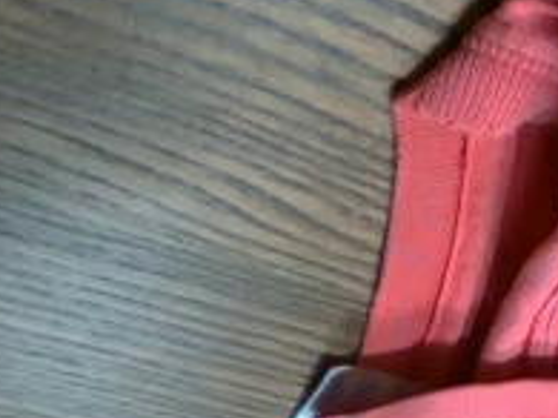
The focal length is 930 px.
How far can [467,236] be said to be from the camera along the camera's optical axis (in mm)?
198

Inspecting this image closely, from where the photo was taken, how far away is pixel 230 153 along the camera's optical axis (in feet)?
0.588

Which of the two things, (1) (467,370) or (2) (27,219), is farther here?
(1) (467,370)

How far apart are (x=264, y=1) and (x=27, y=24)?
4.1cm

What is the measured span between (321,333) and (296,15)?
0.239ft

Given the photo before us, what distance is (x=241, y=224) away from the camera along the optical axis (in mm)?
188

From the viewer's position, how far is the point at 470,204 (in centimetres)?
19.4

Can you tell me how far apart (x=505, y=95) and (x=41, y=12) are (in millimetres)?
87

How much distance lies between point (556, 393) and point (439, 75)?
0.259 ft

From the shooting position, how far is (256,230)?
190 millimetres

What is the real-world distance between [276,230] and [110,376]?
0.162 feet

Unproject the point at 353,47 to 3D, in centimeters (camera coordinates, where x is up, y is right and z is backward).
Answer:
(2.9, 1.3, -17.4)

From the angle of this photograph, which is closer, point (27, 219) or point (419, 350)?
point (27, 219)

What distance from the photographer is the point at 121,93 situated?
6.62 inches

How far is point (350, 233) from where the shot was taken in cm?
19.5

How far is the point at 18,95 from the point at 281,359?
3.30 inches

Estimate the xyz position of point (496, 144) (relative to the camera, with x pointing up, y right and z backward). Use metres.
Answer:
(0.012, 0.042, -0.189)

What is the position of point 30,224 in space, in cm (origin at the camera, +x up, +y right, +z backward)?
(-0.3, -4.8, -17.7)

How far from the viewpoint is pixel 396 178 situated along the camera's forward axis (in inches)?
7.49

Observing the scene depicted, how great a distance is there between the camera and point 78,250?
0.183 metres
